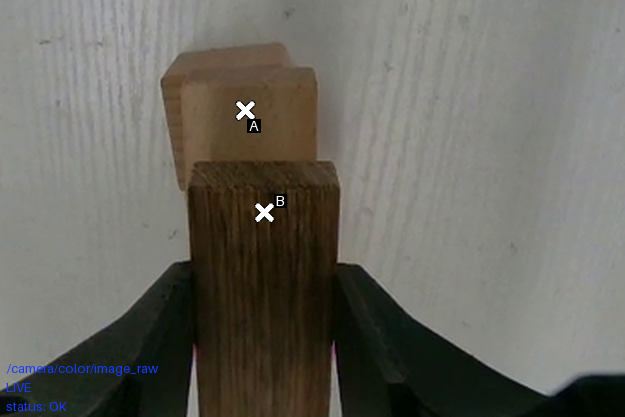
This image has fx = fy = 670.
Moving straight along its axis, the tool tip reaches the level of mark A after 2.3 centimeters.
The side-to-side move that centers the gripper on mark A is 0.5 centimeters left.
